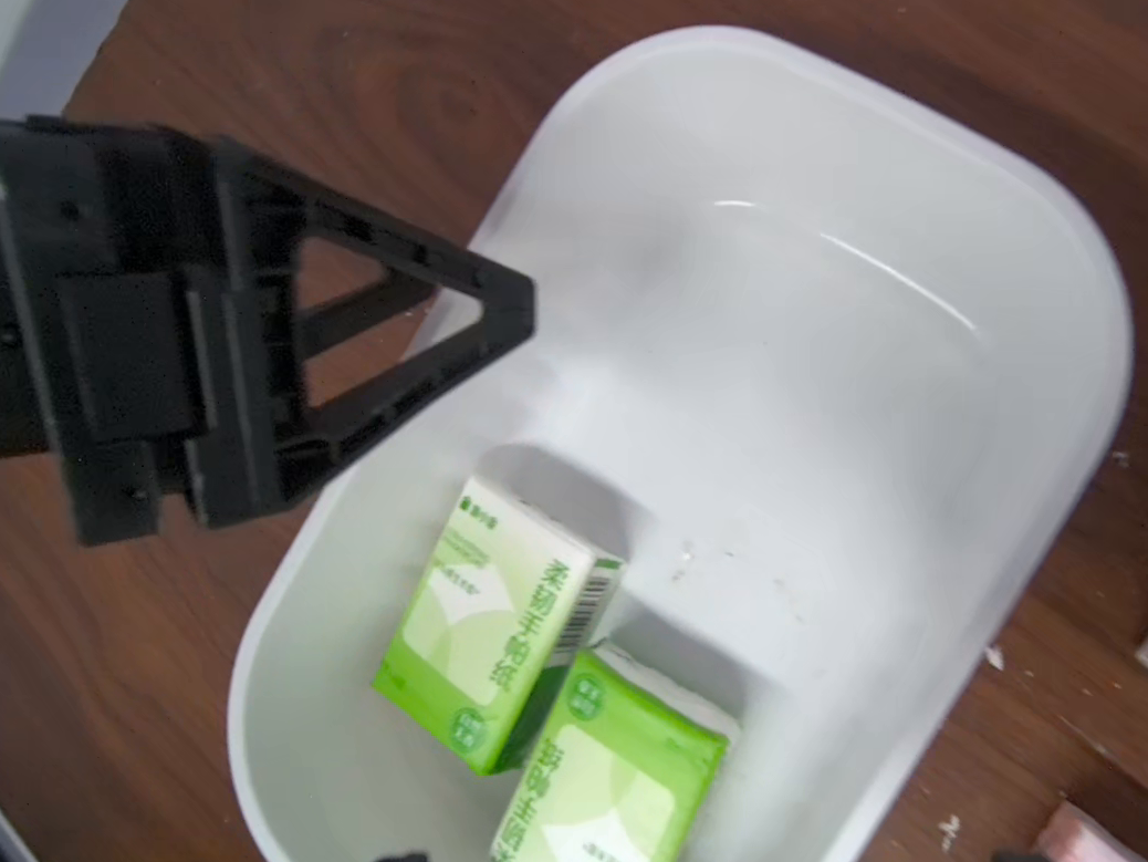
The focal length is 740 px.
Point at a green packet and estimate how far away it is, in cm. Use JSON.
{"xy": [514, 592], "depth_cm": 23.1}
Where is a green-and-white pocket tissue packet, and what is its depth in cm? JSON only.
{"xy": [633, 744], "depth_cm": 21.8}
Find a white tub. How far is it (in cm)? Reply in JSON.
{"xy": [816, 384], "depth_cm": 24.7}
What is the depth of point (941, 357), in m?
0.236
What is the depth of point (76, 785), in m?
0.303
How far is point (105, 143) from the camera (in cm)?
13.1
